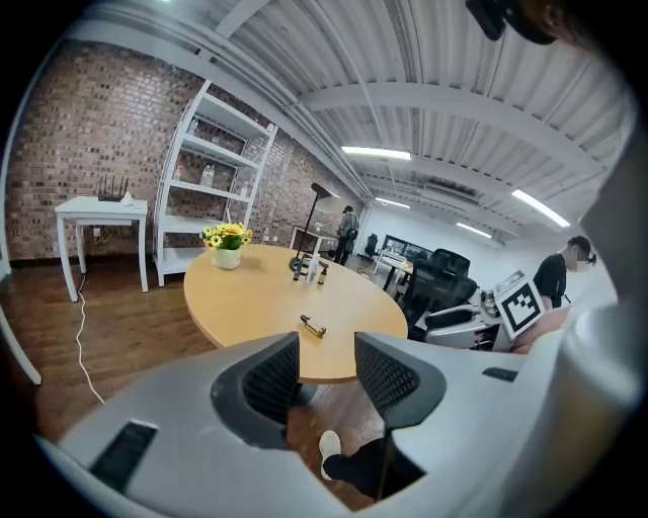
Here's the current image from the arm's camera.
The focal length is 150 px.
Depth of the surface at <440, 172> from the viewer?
2.42 m
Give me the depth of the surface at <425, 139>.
2.02 m
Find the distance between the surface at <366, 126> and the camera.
2.35 m
